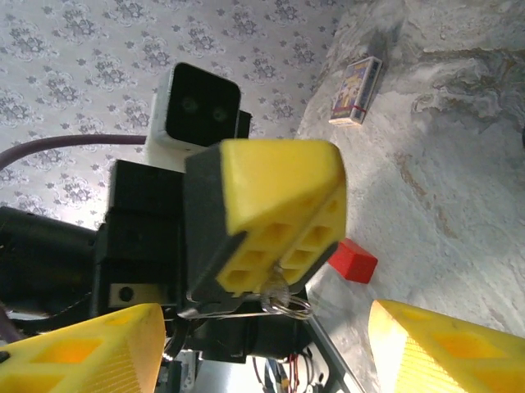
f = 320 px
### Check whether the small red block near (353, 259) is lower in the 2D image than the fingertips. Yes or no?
No.

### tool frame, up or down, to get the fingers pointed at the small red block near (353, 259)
It's down.

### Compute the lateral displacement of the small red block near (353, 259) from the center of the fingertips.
Maybe 8.9 centimetres right.

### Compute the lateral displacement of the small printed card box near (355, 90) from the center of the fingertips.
Maybe 12.4 centimetres right.

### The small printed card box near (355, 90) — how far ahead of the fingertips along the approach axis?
Approximately 38.1 centimetres.

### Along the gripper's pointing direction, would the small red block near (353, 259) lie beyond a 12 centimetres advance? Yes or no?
Yes.

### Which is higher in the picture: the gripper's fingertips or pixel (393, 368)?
The gripper's fingertips are higher in the picture.

